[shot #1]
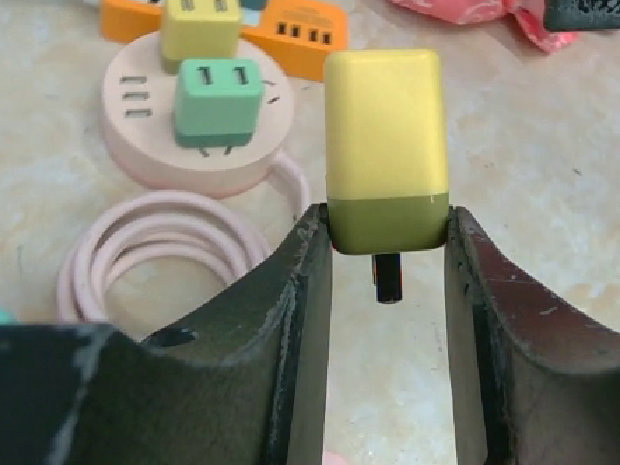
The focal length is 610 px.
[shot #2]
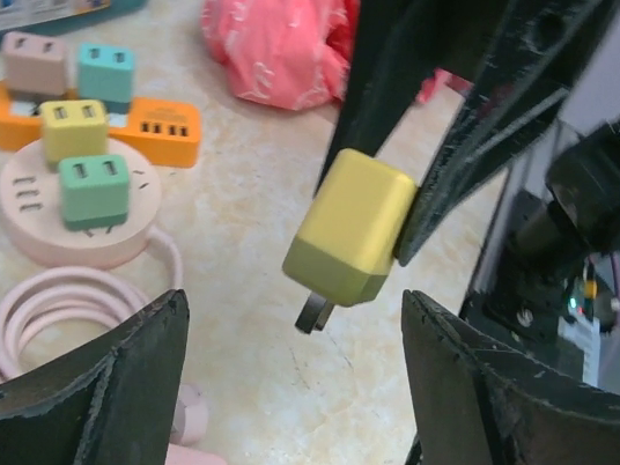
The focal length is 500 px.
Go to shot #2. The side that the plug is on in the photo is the left.
